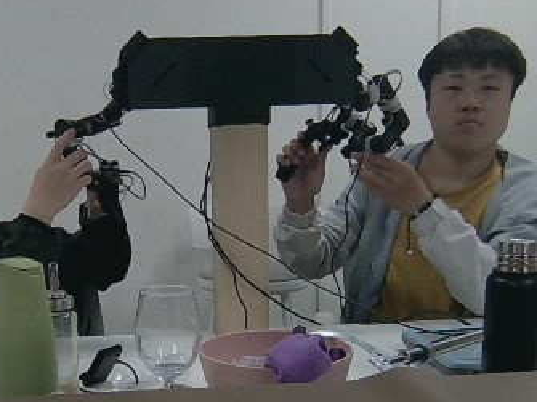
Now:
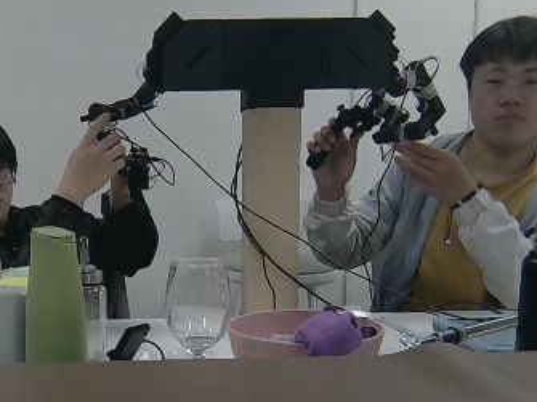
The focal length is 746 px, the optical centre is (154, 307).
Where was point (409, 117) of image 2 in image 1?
[376, 130]
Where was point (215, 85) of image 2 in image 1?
[182, 103]
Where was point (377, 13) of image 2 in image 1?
[340, 29]
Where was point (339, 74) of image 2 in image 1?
[304, 90]
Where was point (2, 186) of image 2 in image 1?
out of view
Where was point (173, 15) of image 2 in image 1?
[138, 33]
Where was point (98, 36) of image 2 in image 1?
[66, 45]
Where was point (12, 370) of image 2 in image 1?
out of view
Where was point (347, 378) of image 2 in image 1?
out of view
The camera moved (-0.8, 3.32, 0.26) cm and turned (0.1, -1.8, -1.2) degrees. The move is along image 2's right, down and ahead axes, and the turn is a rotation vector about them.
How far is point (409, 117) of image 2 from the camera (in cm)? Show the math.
Match in image 1: (376, 130)
Lens distortion: small
Corrected for the turn = (376, 130) rotated by (-0.1, 1.8, 1.2) degrees = (405, 135)
Parallax in y = 135 - 117 = 18 px
Pixels from centre = 135 - 307 = -172 px
Depth = (focal length * move down - pixels from centre * move ahead) / parallax = (746 * 3.32 - (-172) * 0.26) / 18 = (2476.72 - (-44.72)) / 18 = 2521.44 / 18 = 140.1 cm
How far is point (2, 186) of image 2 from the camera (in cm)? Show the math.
Match in image 1: out of view, so can't triangulate
Depth ~ 153.8 cm
